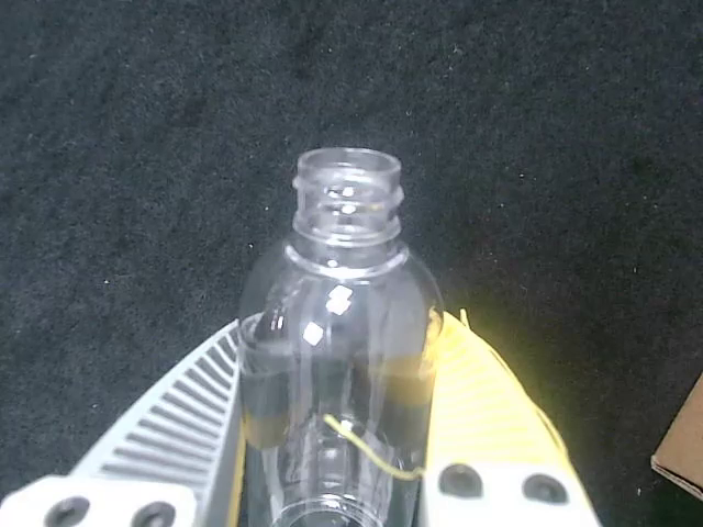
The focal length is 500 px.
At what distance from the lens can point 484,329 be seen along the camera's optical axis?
0.544 feet

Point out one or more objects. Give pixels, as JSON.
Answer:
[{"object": "uncapped bottle", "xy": [335, 363]}]

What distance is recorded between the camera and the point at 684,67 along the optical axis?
6.76 inches

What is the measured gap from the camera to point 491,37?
0.169 metres

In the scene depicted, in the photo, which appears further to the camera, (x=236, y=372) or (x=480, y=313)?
(x=480, y=313)

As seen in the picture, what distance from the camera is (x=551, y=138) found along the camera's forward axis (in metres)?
0.169

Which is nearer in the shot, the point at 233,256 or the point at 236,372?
the point at 236,372

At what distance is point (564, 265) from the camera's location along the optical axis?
0.168 m

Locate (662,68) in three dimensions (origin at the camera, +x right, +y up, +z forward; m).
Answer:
(0.111, 0.065, 0.171)

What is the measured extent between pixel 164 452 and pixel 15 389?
105mm

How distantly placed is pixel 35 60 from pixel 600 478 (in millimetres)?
231

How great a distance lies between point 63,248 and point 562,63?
0.579ft

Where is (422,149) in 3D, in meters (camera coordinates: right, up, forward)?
(0.028, 0.036, 0.166)

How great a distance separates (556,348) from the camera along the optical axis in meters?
0.167

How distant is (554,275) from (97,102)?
6.34 inches

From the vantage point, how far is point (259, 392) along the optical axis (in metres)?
0.101

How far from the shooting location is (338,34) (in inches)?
6.56
